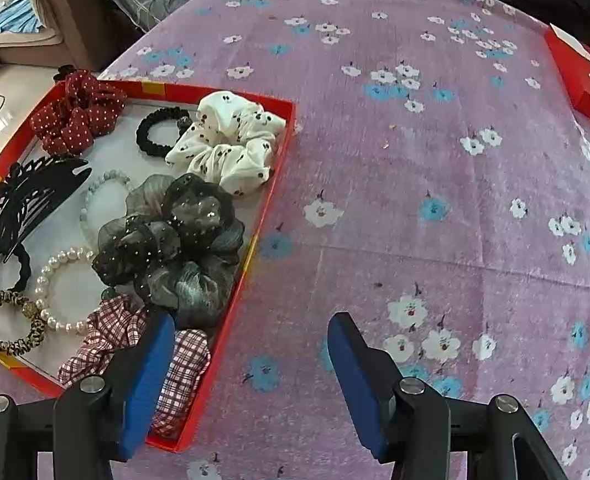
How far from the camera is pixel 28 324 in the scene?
19.0 centimetres

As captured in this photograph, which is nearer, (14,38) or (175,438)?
(175,438)

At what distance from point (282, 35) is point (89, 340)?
381 millimetres

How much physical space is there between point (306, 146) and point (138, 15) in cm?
147.9

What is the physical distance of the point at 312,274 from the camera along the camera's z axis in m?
0.227

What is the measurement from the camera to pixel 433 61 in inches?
13.62

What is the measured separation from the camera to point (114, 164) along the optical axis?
254 mm

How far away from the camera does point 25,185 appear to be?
0.207m

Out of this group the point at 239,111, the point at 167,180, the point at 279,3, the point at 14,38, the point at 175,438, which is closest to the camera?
the point at 175,438

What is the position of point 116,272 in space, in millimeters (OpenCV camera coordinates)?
(-100, 19, 173)

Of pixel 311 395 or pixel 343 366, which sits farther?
pixel 311 395

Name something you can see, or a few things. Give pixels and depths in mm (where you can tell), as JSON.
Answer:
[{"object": "purple flowered cloth", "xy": [422, 179], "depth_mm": 265}, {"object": "grey organza scrunchie", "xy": [173, 247], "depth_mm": 183}, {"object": "red-rimmed tray", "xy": [267, 191], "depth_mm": 226}, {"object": "red box lid", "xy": [588, 91]}]

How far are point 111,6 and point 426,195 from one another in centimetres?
179.8

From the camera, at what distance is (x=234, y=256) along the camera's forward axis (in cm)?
20.4

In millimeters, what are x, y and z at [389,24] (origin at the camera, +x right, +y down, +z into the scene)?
(137, -287, 383)

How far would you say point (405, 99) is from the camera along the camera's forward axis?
30.9 cm

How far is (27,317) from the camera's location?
18.5 centimetres

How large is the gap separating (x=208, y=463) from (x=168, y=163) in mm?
210
